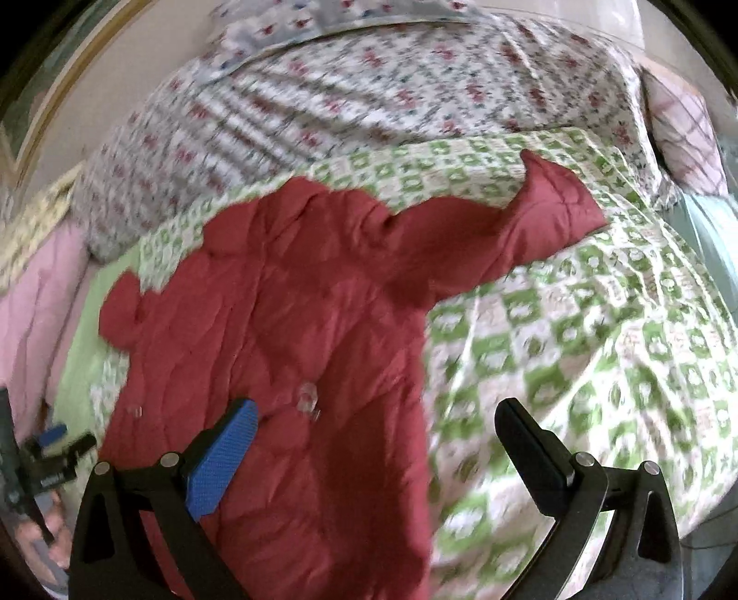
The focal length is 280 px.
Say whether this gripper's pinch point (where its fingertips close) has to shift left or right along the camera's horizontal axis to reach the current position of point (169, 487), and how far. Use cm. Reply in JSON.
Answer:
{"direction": "left", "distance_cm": 5.6}

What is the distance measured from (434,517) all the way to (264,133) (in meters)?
0.643

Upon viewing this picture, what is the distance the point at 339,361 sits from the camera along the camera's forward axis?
24.3cm

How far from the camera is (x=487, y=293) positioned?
10.89 inches

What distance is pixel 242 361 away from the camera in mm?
286

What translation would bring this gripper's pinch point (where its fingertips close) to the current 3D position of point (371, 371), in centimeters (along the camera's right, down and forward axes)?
(-0.3, 0.7, 9.1)

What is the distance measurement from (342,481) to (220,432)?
125mm

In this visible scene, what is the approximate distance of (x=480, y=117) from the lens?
1.481 ft

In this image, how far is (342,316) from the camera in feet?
0.904

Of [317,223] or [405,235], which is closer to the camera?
[405,235]

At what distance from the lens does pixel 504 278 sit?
0.923ft

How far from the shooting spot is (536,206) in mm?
227

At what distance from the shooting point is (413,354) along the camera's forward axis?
0.743 feet

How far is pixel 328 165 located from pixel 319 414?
0.480 metres

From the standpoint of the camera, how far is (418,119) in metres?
0.458

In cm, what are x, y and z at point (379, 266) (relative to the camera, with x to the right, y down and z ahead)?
(0.6, -5.2, 29.7)

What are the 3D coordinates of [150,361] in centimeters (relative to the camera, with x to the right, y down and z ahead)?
(-33.5, 6.7, 32.3)

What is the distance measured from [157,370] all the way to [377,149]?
1.809 feet

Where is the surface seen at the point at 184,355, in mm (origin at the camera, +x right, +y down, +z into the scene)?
(-252, 53, 315)

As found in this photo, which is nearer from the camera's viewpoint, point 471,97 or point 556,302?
point 556,302

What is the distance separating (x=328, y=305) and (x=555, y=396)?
22.6 cm

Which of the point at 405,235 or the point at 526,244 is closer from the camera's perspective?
the point at 526,244

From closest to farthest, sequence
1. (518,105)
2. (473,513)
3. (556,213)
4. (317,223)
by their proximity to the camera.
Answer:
(473,513)
(556,213)
(317,223)
(518,105)

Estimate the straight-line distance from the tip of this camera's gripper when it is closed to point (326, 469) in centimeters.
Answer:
10.1

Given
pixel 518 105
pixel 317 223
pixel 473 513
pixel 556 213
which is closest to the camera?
pixel 473 513

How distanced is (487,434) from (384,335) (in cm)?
11.8

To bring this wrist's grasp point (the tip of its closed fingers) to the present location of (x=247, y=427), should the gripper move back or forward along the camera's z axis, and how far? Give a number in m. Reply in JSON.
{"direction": "back", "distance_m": 0.031}
